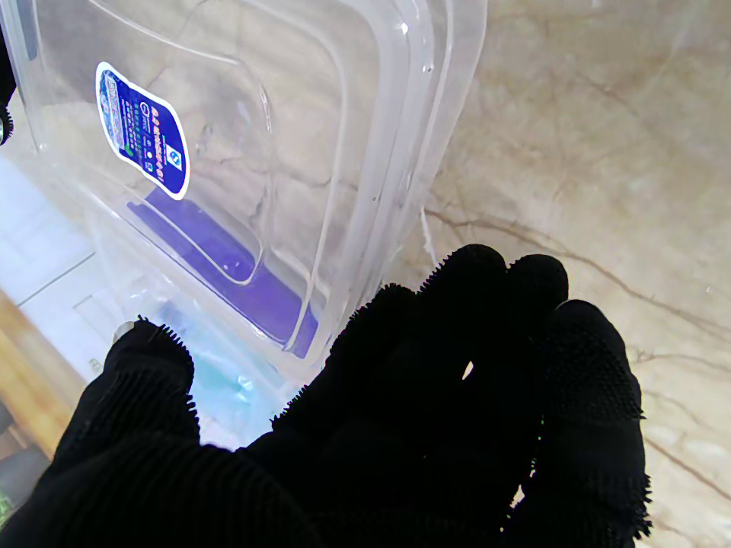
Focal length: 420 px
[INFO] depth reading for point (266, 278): 29.4 centimetres
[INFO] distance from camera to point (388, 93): 16.0 centimetres
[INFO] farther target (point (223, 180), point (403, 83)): point (223, 180)
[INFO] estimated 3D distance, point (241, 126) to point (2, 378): 48.4 centimetres
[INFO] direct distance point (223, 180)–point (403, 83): 14.8 centimetres
